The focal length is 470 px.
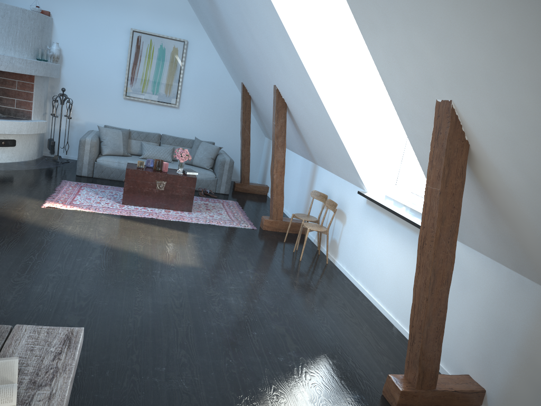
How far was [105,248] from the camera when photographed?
458 cm

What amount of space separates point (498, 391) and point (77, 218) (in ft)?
14.6

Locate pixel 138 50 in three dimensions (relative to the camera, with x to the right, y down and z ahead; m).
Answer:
(-2.30, -2.65, 8.14)

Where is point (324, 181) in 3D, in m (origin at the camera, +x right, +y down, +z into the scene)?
(0.69, -0.27, 6.01)

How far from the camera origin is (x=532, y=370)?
8.83 feet

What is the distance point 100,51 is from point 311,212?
475 centimetres

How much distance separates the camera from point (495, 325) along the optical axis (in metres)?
3.00

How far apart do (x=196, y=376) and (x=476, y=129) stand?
83.5 inches

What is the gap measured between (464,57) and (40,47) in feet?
23.6

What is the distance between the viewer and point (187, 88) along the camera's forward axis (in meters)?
8.53

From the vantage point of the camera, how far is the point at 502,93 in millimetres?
2046

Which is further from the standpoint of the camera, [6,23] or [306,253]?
[6,23]

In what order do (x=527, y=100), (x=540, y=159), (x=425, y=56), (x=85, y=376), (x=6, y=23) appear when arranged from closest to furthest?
(x=527, y=100), (x=540, y=159), (x=425, y=56), (x=85, y=376), (x=6, y=23)

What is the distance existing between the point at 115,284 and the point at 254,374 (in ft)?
4.98

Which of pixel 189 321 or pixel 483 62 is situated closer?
pixel 483 62

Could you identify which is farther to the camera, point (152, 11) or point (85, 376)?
point (152, 11)

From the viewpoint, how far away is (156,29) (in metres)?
8.16

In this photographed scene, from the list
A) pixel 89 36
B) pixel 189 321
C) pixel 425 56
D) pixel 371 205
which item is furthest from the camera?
pixel 89 36

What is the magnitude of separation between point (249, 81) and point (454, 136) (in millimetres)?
5174

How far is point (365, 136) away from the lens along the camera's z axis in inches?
184

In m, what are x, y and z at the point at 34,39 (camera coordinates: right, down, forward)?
(-3.65, -2.53, 7.25)

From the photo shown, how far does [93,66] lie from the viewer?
807 cm

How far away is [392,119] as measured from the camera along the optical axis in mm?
4702
